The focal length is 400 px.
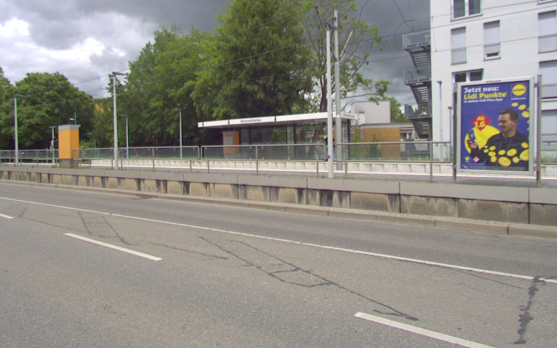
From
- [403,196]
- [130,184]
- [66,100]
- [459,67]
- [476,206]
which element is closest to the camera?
[476,206]

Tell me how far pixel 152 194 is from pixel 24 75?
62638mm

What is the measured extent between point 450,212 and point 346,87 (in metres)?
33.3

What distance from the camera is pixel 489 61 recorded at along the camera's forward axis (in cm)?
2811

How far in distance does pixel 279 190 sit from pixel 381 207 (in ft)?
9.37

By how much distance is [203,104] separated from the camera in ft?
126

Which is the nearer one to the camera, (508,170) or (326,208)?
(508,170)

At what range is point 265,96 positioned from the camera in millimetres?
26655

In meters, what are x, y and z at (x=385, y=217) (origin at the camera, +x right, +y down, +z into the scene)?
(2.36, 0.92, 9.30)

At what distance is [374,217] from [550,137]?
359cm

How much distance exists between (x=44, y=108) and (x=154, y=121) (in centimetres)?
2709

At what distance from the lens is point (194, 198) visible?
12.5m

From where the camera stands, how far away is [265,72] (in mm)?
26755

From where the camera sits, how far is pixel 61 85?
60532 mm

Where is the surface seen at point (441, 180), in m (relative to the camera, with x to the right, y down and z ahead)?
(3.49, 0.13, 9.14)

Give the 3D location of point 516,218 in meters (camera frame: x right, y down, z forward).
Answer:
(4.60, 0.83, 8.42)

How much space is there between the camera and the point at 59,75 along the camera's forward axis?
61622 mm

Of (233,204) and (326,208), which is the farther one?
(233,204)

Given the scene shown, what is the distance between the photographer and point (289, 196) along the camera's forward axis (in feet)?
36.7

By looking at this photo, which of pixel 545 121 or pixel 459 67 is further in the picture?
pixel 459 67

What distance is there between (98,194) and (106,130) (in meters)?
42.1

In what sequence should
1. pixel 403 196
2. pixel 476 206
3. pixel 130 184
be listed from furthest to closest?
pixel 130 184 → pixel 403 196 → pixel 476 206

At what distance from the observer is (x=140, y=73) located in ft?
151
